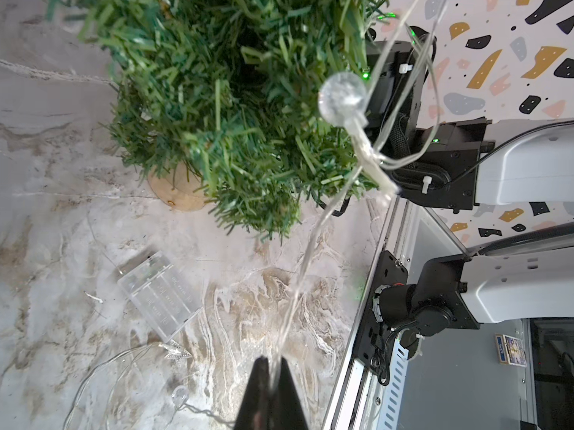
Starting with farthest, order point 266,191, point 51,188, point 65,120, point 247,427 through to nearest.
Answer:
point 65,120, point 51,188, point 266,191, point 247,427

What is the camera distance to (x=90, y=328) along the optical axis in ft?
0.75

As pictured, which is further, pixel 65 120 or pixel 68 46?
pixel 68 46

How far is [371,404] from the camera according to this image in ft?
1.23

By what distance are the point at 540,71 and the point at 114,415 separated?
0.69 m

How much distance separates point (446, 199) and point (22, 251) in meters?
0.39

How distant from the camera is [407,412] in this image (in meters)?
0.41

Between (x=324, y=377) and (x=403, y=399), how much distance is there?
0.17 m

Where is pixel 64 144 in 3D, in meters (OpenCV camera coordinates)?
(-0.242, -0.072, 0.267)

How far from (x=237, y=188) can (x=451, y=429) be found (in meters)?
0.58

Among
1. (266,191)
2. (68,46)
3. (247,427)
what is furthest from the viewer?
(68,46)

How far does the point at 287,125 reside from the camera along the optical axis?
13.1cm

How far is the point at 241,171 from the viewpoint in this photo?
0.13 meters

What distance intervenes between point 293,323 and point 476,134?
0.28 m

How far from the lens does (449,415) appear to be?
1.511 feet

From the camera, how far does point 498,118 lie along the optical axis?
47.7 centimetres

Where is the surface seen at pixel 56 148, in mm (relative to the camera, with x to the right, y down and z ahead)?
(-246, -66, 261)

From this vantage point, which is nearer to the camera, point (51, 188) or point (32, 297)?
point (32, 297)

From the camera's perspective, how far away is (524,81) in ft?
1.42

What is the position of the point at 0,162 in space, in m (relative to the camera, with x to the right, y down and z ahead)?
(-0.275, -0.047, 0.233)

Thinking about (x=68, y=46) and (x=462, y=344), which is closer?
(x=68, y=46)

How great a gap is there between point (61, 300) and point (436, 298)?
0.42m

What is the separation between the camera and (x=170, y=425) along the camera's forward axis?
23.9cm
